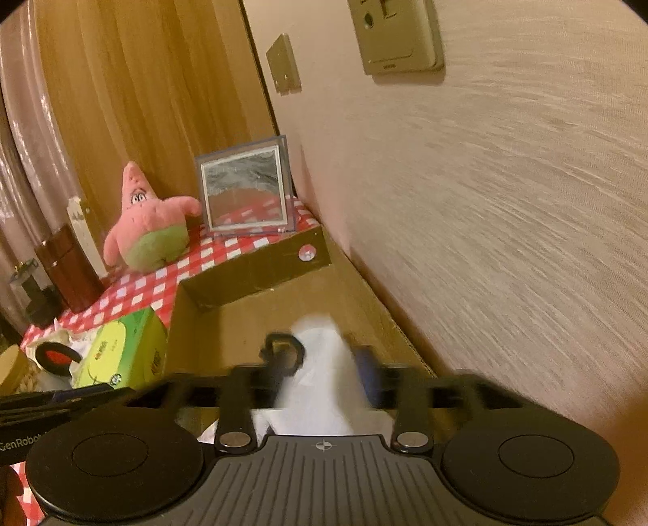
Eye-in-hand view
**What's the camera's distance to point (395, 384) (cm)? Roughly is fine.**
About 9cm

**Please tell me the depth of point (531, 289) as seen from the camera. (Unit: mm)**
About 124mm

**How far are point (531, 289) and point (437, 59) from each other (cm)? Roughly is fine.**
About 12cm

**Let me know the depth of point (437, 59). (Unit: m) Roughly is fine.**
About 0.11m

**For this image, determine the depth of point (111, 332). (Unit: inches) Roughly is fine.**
About 12in

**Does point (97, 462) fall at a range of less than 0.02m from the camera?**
Nope

